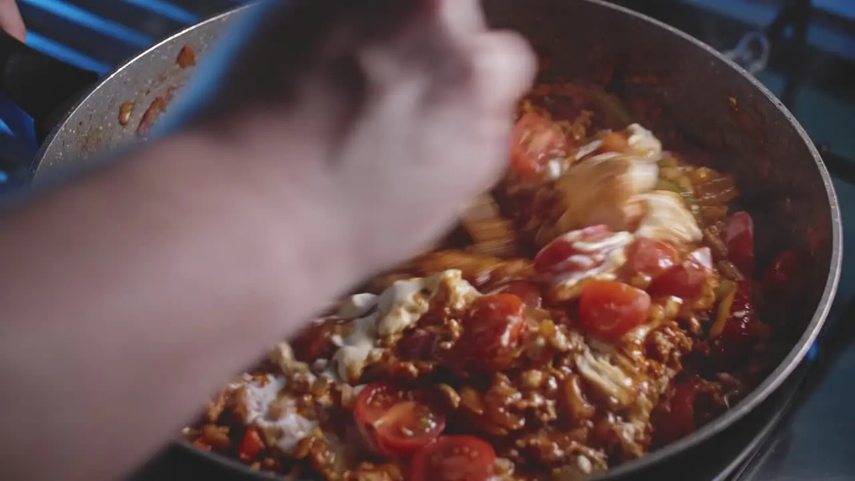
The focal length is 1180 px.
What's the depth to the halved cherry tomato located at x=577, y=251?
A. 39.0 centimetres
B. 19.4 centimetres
A. 39.0 centimetres
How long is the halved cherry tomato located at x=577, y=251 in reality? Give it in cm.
3.1 centimetres
